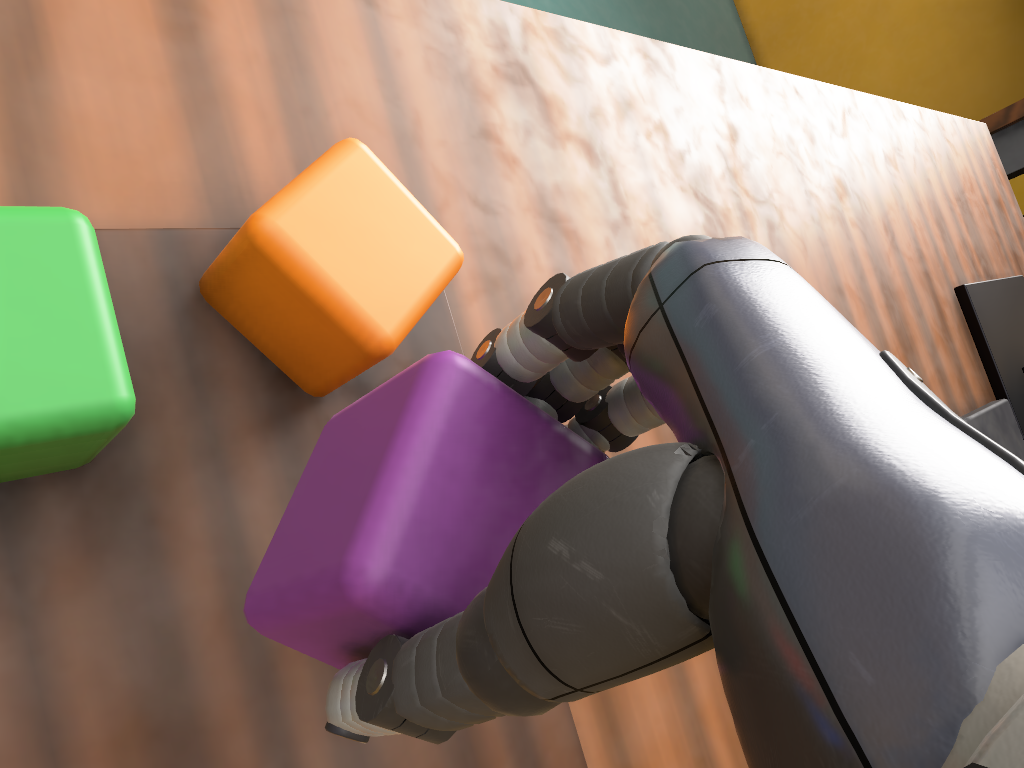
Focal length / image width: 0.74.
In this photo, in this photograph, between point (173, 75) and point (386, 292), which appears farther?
point (173, 75)

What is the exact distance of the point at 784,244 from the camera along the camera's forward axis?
23.28 inches

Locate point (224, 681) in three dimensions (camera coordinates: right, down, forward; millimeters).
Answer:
(-95, 98, 252)

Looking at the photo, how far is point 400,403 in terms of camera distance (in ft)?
0.568

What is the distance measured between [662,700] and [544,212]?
0.866ft

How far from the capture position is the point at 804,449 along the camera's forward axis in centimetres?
8.7

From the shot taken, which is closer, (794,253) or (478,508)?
(478,508)

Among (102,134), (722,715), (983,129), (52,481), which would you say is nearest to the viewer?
(52,481)

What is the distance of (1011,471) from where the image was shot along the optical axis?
0.081 m

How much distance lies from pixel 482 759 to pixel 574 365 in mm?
185

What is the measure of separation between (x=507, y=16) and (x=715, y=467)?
1.402ft

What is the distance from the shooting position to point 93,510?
0.794ft

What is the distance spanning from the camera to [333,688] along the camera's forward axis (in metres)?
0.164

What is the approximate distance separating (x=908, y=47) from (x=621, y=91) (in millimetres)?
1966

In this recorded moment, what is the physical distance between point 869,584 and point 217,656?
233 mm

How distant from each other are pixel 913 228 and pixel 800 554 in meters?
0.803

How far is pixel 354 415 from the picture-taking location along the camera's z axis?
7.72 inches

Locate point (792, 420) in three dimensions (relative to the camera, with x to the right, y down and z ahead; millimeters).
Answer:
(33, 4, 91)

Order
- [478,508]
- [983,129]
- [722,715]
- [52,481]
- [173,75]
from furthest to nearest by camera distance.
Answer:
[983,129]
[722,715]
[173,75]
[52,481]
[478,508]

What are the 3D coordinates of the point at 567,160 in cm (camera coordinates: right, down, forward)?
(3.3, -13.3, 45.4)

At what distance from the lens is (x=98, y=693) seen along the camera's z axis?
229 millimetres

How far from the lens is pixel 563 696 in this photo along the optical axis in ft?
0.384

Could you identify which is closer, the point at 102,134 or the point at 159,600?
the point at 159,600
